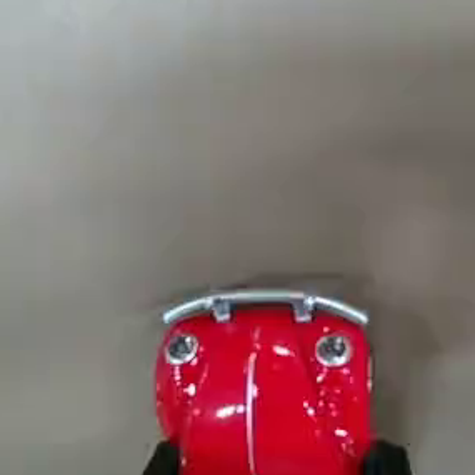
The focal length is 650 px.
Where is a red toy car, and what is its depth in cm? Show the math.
Pixel: (262, 369)
Edges: (180, 473), (360, 473)
Apparent span = 360 - 180 = 180 px
True span ≈ 3.6 cm
Depth = focal length · true span / apparent span = 650 · 3.6 / 180 = 13.0 cm
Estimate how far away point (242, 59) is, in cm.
13.2
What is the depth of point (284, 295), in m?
0.137
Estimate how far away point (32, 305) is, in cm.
15.7
